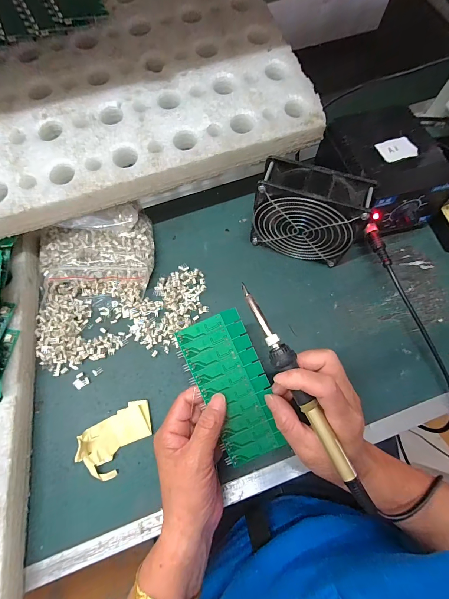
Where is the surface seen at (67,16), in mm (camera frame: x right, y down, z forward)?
(-195, -351, 362)

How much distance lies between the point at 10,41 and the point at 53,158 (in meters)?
0.173

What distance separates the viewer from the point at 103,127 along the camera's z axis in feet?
1.099

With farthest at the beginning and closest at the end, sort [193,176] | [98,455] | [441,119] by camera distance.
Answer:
[441,119], [193,176], [98,455]

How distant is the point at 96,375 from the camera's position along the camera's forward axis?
35.0 cm

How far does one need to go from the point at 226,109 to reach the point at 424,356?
0.375 m

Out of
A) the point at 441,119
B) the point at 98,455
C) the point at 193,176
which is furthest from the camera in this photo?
the point at 441,119

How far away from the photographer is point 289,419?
257 millimetres

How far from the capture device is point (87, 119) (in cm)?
33.8

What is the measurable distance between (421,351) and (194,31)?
49.2cm

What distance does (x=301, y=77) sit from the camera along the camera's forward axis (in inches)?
14.11

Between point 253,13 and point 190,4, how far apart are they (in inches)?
3.34

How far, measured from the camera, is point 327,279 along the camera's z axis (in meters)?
0.383

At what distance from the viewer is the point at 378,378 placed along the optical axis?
348mm

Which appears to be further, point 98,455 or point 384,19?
point 384,19

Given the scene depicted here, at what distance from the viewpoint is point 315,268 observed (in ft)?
1.265

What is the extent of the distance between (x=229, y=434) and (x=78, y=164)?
12.76 inches

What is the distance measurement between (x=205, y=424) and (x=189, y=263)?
21.3 cm

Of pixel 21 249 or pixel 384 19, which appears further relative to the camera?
pixel 384 19

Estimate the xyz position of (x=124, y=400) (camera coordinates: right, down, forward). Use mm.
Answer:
(-116, 117, 342)

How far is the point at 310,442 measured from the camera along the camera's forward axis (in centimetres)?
25.3

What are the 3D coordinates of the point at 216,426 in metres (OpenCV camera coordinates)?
(-0.007, 0.110, 0.255)

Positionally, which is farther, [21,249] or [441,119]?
[441,119]
